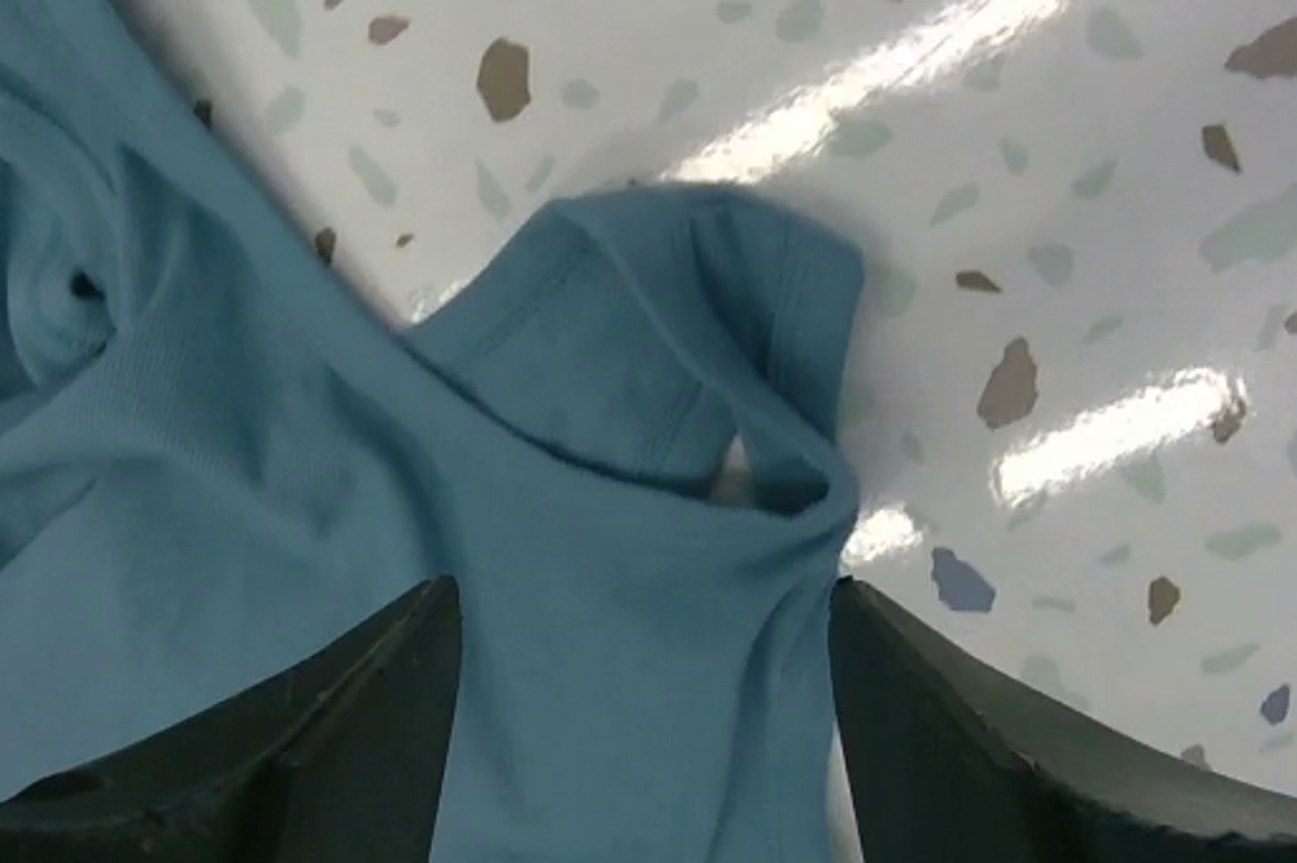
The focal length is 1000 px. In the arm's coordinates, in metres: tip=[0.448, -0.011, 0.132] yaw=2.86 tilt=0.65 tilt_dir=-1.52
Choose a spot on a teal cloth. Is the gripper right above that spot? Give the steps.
Teal cloth: at (162, 463)
Where the gripper would land: (751, 445)
Offset right in the picture: about -0.167 m
Offset up in the picture: about -0.012 m
Picture right, in the arm's axes = (cos(yaw), sin(yaw)) = (cos(2.86), sin(2.86)) = (-0.961, 0.278)
Picture up, in the arm's axes = (-sin(yaw), cos(yaw)) = (-0.278, -0.961)
Move = offset right * picture right + offset up * picture up = -0.167 * (-0.961, 0.278) + (-0.012) * (-0.278, -0.961) = (0.164, -0.035) m
Target = tip + move = (0.448, -0.011) + (0.164, -0.035) = (0.612, -0.046) m
Length of the move = sqrt(0.164^2 + (-0.035)^2) = 0.168 m
Lined up (within 0.02 m)? 0.168 >= 0.02, so no
